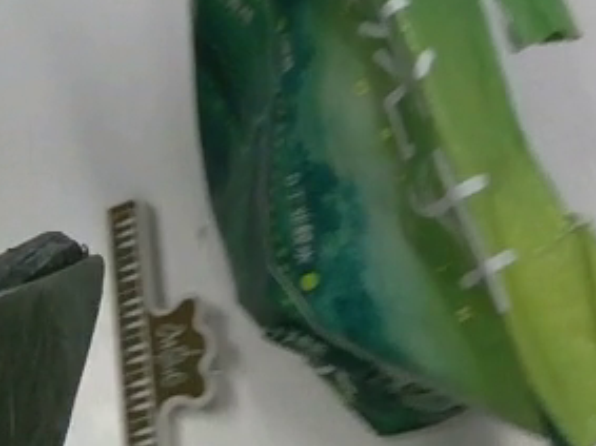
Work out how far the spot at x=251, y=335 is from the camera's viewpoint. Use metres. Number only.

0.387

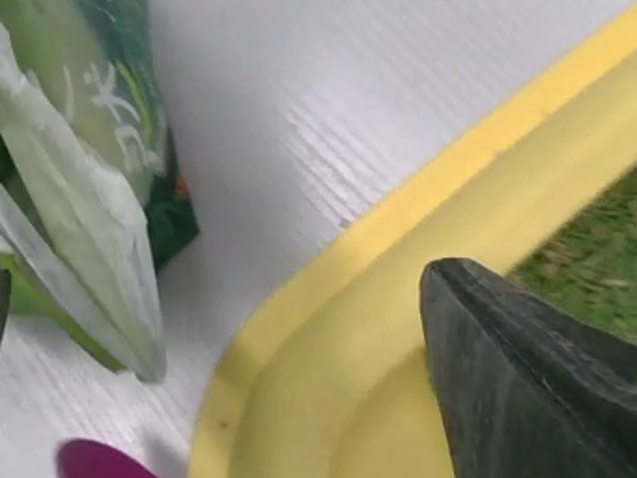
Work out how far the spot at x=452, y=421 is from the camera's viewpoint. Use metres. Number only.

0.137

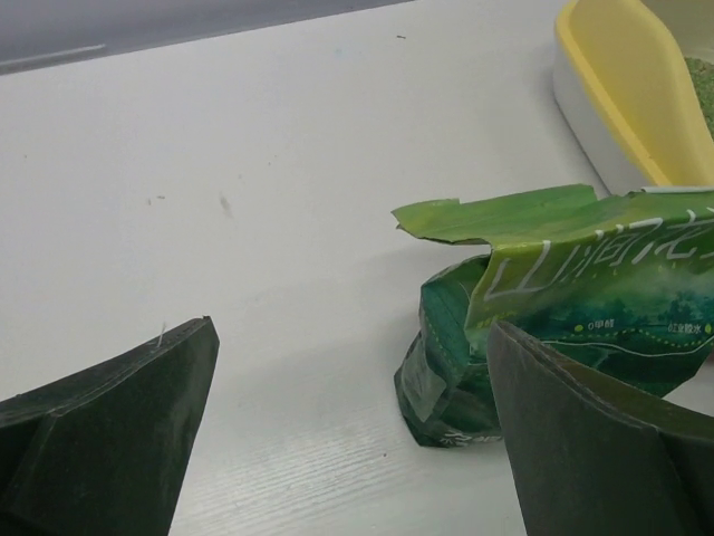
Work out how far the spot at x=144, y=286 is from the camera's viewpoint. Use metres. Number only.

0.432

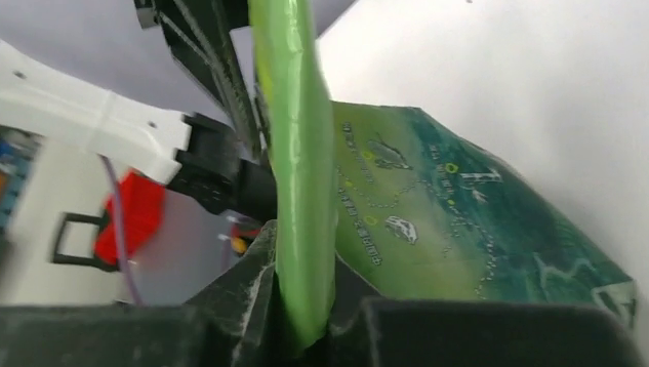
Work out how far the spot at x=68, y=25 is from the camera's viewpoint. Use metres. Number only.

0.637

